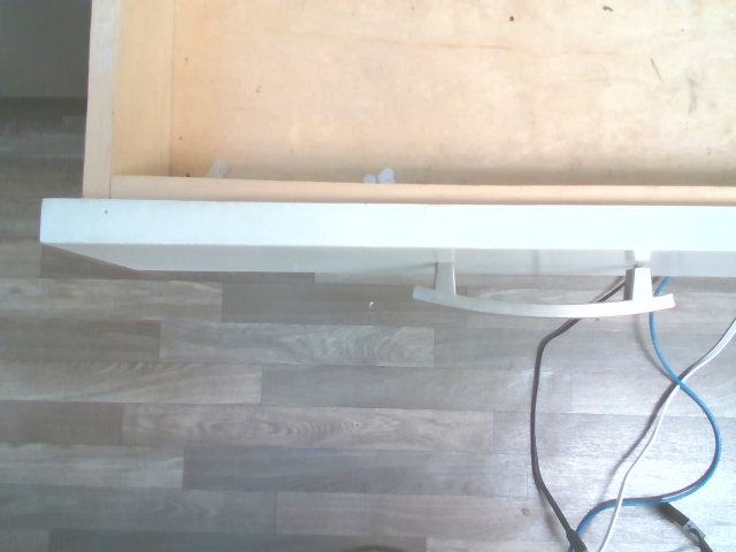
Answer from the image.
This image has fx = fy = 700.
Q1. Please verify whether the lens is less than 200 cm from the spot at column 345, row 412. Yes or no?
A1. Yes.

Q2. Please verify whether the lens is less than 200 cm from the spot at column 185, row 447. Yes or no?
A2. Yes.

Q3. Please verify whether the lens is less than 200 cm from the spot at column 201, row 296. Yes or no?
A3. Yes.

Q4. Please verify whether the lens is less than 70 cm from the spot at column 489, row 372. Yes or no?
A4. No.

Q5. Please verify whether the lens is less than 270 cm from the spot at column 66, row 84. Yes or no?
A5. Yes.

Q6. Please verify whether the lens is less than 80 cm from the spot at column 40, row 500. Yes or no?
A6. No.

